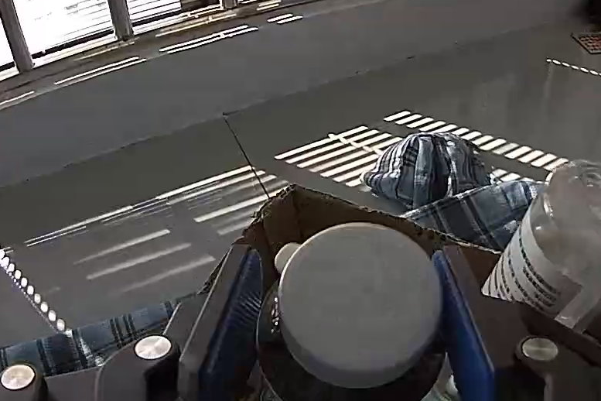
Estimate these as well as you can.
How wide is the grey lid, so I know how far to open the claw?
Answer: 3.6 centimetres.
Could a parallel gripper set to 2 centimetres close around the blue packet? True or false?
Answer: This image doesn't seem to have a blue packet in it.
